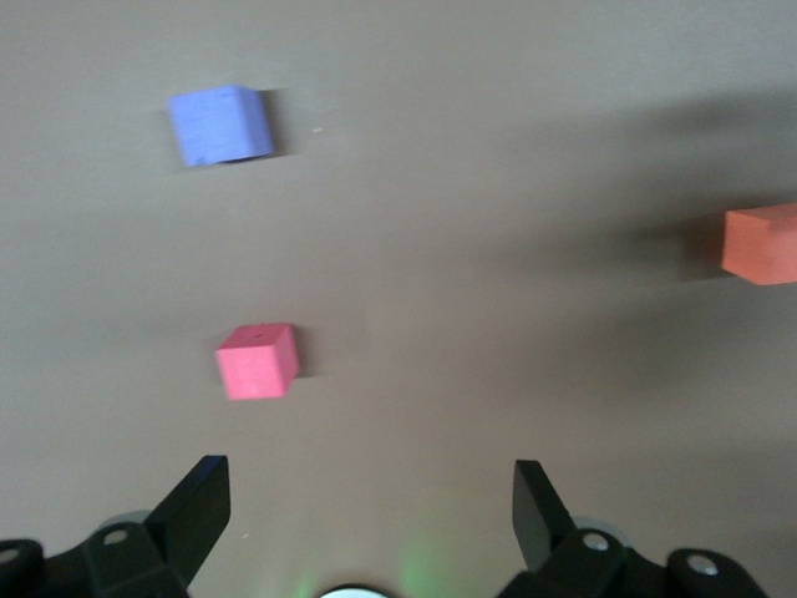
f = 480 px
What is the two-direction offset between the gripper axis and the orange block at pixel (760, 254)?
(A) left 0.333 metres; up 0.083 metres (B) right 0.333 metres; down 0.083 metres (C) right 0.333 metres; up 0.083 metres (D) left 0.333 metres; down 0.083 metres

(C) right 0.333 metres; up 0.083 metres

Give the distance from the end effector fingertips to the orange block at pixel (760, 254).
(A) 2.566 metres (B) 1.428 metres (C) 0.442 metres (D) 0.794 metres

(C) 0.442 metres

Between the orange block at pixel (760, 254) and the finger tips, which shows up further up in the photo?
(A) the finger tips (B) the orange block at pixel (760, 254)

(B) the orange block at pixel (760, 254)

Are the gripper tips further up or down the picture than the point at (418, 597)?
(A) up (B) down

(A) up

